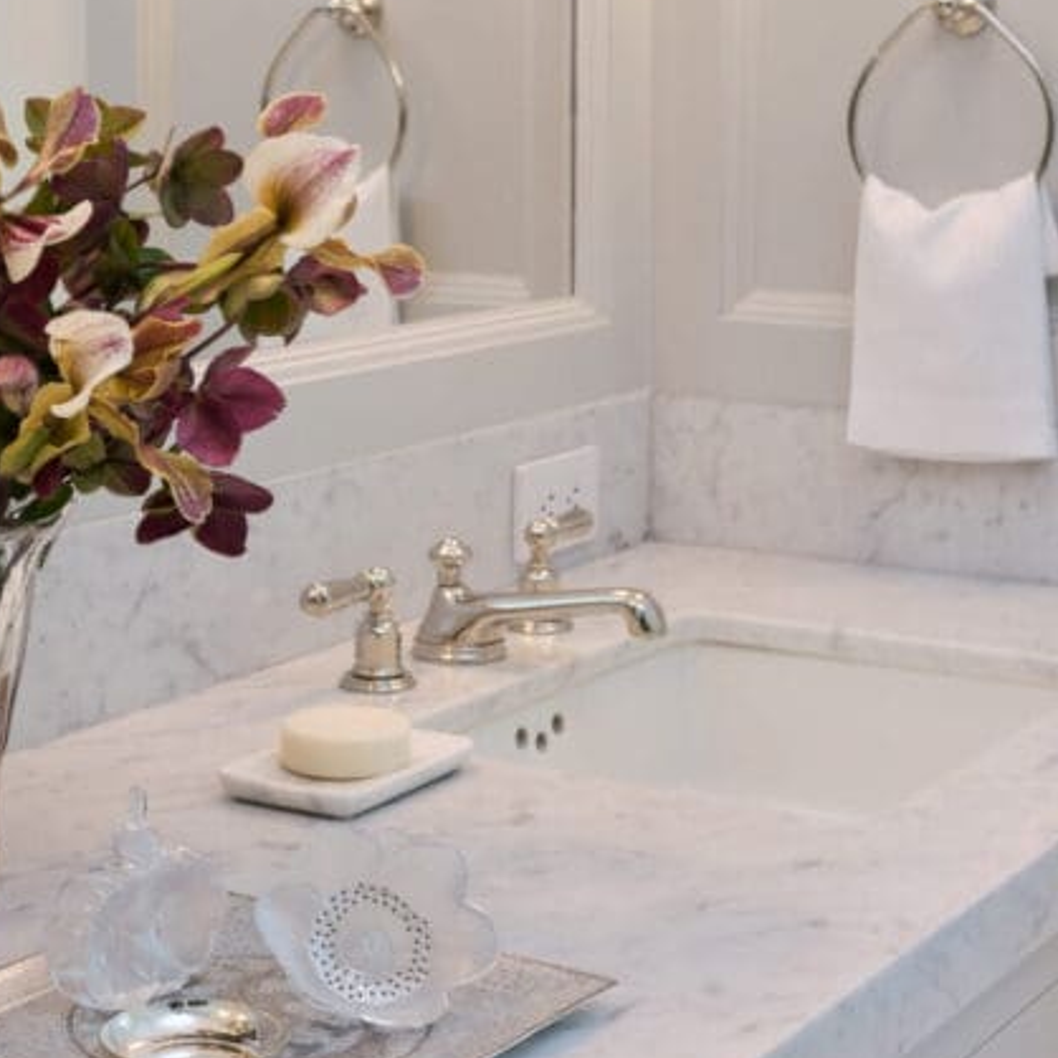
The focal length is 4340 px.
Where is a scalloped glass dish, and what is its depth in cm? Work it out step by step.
Pixel: (375, 927)
Edge pixels: (256, 909), (497, 947)
Size in the image = √((497 − 256)² + (947 − 909)²) = 244 px
Real size ≈ 11.3 cm
Distance from the camera = focal length × real size ÷ size in the image = 4340 × 11.3 ÷ 244 = 201.0 cm
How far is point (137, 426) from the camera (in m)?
2.092
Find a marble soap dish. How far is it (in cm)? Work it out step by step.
Pixel: (342, 788)
Edge pixels: (226, 790), (469, 753)
Size in the image = √((469 − 226)² + (790 − 753)²) = 246 px
Real size ≈ 13.7 cm
Distance from the camera = focal length × real size ÷ size in the image = 4340 × 13.7 ÷ 246 = 241.7 cm
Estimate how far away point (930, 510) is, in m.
3.055
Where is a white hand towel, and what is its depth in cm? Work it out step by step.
Pixel: (955, 327)
Edge pixels: (952, 461), (958, 198)
Size in the image = √((958 − 952)² + (461 − 198)²) = 263 px
Real size ≈ 18.0 cm
Distance from the camera = focal length × real size ÷ size in the image = 4340 × 18.0 ÷ 263 = 297.0 cm
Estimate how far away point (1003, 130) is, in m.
3.010
